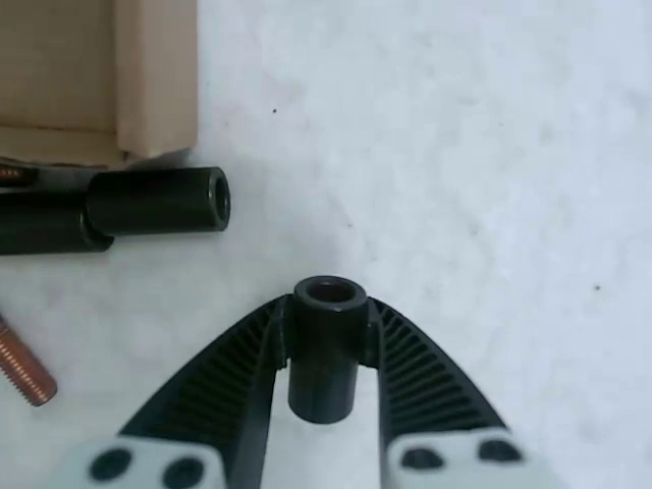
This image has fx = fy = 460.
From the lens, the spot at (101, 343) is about 6 in away.
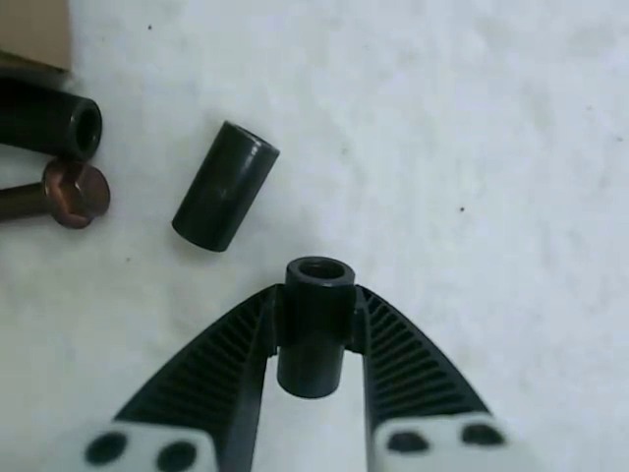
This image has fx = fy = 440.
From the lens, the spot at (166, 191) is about 5 in away.
